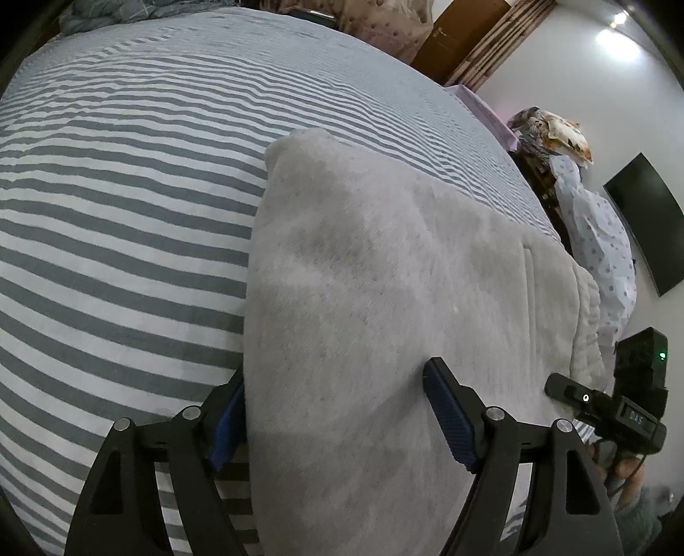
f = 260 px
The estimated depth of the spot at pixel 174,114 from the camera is one hundred fifty millimetres.
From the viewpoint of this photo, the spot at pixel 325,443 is seventy-nine millimetres away.
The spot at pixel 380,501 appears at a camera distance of eighty-one millimetres.
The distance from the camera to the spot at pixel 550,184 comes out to one thousand three hundred sixty-nine millimetres.
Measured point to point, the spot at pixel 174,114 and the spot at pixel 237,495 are two hundred sixty millimetres apart.
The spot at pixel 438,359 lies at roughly one hundred three millimetres from the camera.
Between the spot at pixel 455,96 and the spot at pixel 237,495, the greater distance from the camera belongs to the spot at pixel 455,96.
